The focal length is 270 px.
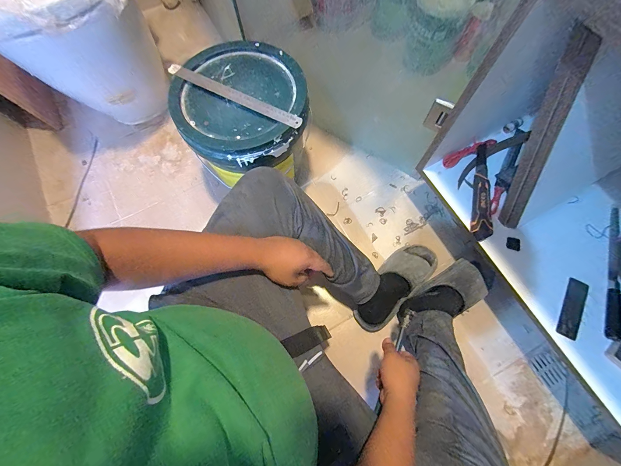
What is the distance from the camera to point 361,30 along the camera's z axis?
1100 millimetres

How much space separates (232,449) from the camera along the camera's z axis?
0.712ft

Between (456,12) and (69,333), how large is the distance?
1.256 m

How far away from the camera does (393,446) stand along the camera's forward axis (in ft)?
1.209

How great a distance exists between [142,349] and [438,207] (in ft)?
2.824

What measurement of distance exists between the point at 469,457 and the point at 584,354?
0.392m

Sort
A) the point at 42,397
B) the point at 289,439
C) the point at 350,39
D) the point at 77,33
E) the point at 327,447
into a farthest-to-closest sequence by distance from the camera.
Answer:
the point at 350,39
the point at 77,33
the point at 327,447
the point at 289,439
the point at 42,397

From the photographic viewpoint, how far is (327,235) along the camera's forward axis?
2.011 ft

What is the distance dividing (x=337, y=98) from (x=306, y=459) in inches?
49.68

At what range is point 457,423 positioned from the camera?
46.5 centimetres

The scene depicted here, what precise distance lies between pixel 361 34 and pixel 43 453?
1379 mm

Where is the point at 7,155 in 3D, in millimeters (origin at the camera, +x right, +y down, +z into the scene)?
(-929, -239, 830)

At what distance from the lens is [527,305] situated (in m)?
0.630

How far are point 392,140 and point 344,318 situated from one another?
1.967ft

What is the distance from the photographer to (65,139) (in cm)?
100.5

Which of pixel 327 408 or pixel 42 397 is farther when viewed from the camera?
pixel 327 408

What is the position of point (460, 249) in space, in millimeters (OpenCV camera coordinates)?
(442, 50, 798)

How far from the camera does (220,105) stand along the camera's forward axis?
617 mm

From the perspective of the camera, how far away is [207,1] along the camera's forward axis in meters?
1.165

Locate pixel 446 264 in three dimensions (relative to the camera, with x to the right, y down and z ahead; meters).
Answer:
(0.394, 0.092, 0.787)

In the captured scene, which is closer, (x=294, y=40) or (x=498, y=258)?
(x=498, y=258)

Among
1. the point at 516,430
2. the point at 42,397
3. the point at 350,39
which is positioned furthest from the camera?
the point at 350,39

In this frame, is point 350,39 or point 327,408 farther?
point 350,39
